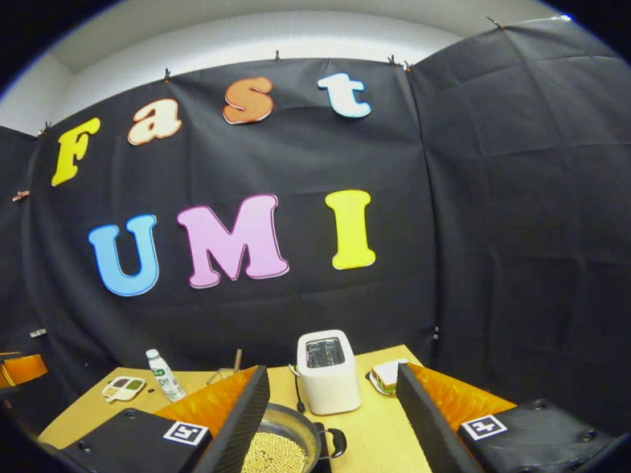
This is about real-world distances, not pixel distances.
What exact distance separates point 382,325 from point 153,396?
3.083 feet

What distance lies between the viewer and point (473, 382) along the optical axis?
82.1 cm

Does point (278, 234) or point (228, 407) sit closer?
point (228, 407)

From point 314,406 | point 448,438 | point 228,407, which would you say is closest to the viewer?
point 448,438

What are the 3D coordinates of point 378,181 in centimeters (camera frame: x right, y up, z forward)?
(25.7, 26.0, 102.9)

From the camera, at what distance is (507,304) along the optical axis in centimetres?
73.1

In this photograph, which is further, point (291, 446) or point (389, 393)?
point (389, 393)

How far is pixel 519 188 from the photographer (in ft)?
2.202

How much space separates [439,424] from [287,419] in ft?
1.483

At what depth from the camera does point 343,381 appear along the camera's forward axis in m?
0.467

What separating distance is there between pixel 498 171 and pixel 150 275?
1365 millimetres

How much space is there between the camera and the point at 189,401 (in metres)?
0.085

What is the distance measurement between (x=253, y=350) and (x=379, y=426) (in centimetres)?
61.6

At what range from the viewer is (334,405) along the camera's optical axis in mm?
463

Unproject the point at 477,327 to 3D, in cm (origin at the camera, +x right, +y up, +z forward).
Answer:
(67.5, -42.0, 86.2)

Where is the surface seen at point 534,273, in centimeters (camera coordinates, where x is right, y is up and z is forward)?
(73.8, -12.3, 62.8)

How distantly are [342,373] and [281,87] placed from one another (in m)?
1.199

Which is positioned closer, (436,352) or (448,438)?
(448,438)

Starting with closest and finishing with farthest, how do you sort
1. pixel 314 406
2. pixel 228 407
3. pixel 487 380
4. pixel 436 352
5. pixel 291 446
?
pixel 228 407
pixel 291 446
pixel 314 406
pixel 487 380
pixel 436 352

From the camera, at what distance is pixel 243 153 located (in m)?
0.926

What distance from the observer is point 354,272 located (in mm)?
984

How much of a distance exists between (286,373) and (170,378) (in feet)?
1.225

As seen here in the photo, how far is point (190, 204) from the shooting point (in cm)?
87.7
